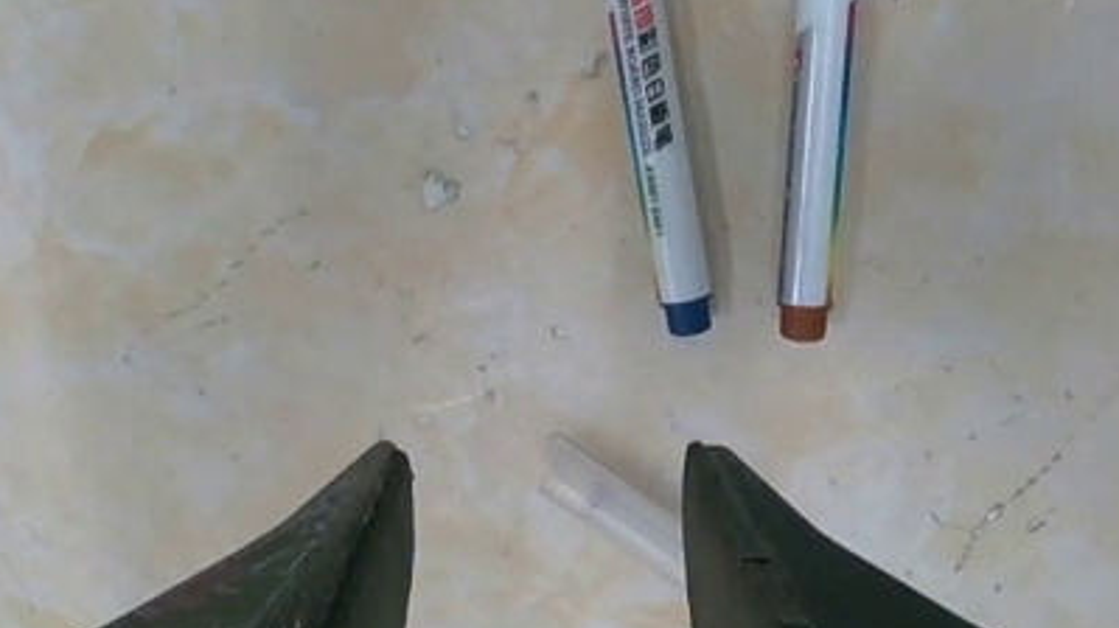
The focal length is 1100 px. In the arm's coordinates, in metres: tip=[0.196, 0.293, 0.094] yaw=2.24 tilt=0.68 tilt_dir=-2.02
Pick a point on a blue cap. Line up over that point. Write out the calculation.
Blue cap: at (688, 315)
Spot straight below the gripper: (684, 346)
Offset right in the picture ≈ 0.001 m
Offset up in the picture ≈ 0.007 m
Picture right, in the arm's axes = (cos(yaw), sin(yaw)) = (cos(2.24), sin(2.24)) = (-0.620, 0.784)
Picture up, in the arm's axes = (-sin(yaw), cos(yaw)) = (-0.784, -0.620)
Move = offset right × picture right + offset up × picture up = 0.001 × (-0.620, 0.784) + 0.007 × (-0.784, -0.620) = (-0.006, -0.004) m
Goal = tip + move = (0.196, 0.293) + (-0.006, -0.004) = (0.190, 0.289) m
Length of the move = √((-0.006)² + (-0.004)²) = 0.007 m
Lined up to begin with (within 0.02 m)? 0.007 < 0.02, so yes
